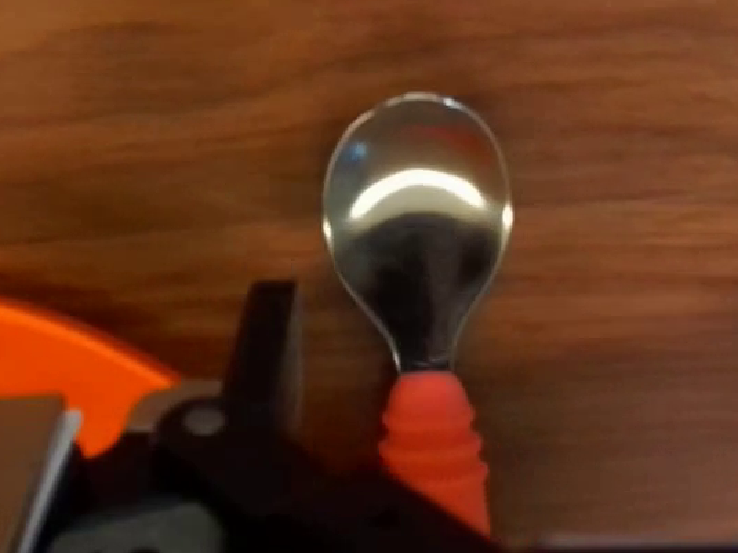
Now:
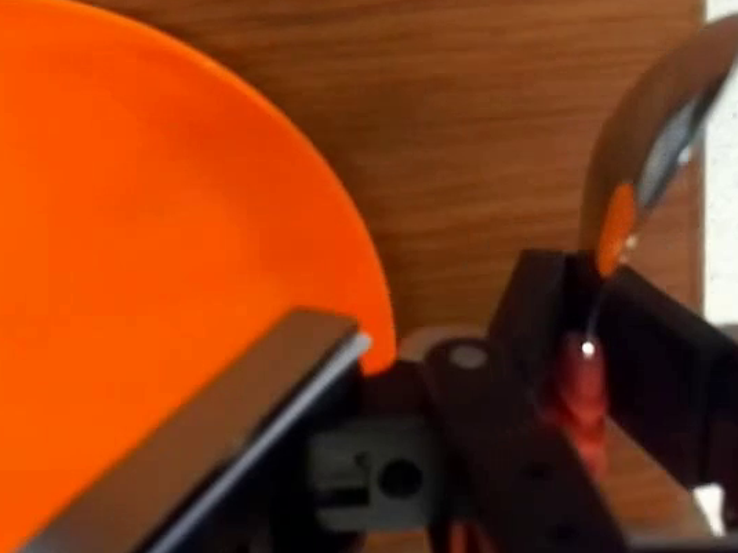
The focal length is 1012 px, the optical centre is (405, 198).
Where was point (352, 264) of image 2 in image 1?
out of view
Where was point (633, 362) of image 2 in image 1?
on the gripper
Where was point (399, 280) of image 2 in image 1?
out of view
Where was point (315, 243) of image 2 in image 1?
out of view
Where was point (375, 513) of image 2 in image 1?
on the gripper
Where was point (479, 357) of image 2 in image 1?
on the gripper
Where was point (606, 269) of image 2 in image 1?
on the gripper
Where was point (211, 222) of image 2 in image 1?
out of view
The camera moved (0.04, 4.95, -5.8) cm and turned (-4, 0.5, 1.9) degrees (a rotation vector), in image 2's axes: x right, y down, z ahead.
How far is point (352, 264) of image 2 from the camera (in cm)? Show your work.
Same point in image 1: out of view, so can't triangulate
Estimated depth ≈ 24.5 cm
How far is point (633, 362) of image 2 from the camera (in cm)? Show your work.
Same point in image 1: it moves with the camera, so can't triangulate
Estimated depth ≈ 13.9 cm
